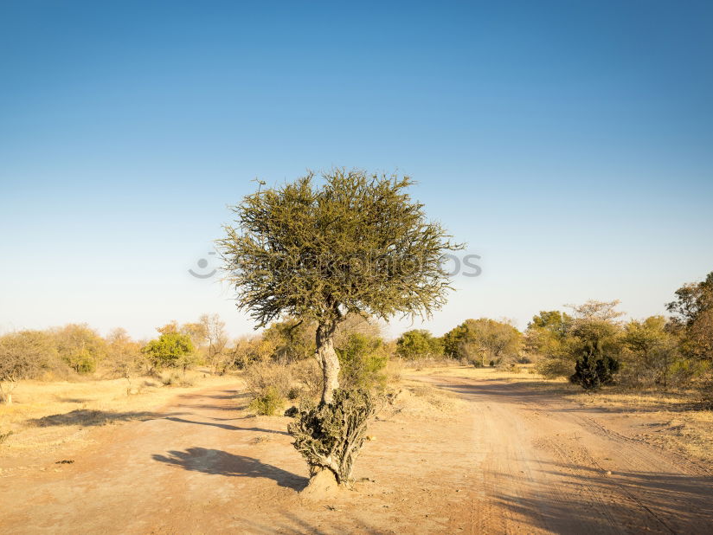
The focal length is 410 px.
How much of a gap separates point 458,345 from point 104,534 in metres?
55.5

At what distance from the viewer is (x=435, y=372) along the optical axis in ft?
138

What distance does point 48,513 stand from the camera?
270 inches

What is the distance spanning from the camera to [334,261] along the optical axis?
10.9m

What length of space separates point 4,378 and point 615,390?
31685mm

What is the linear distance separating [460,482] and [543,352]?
114 ft

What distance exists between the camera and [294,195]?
37.1 feet

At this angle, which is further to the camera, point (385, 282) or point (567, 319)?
point (567, 319)

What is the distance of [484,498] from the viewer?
278 inches

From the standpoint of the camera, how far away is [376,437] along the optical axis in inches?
475

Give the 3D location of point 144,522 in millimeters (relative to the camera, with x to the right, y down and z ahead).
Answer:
(-3411, 4097, 6382)

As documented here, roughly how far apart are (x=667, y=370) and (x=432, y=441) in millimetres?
16487

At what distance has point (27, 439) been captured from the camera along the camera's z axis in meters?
12.8

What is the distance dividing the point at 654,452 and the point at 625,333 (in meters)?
18.7

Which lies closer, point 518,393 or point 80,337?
point 518,393

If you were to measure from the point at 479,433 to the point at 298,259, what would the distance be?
7.65m

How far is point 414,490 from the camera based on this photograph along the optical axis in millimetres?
7497

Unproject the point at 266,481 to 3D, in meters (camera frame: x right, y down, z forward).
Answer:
(-1.85, 4.38, 8.25)

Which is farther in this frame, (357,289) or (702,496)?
(357,289)

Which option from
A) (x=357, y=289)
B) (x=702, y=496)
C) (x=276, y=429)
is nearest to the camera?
(x=702, y=496)

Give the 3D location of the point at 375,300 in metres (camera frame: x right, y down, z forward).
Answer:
(0.49, 0.89, 10.94)

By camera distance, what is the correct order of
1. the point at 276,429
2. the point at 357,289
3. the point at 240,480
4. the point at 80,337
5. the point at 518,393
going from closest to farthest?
the point at 240,480, the point at 357,289, the point at 276,429, the point at 518,393, the point at 80,337

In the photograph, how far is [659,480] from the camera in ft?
25.6
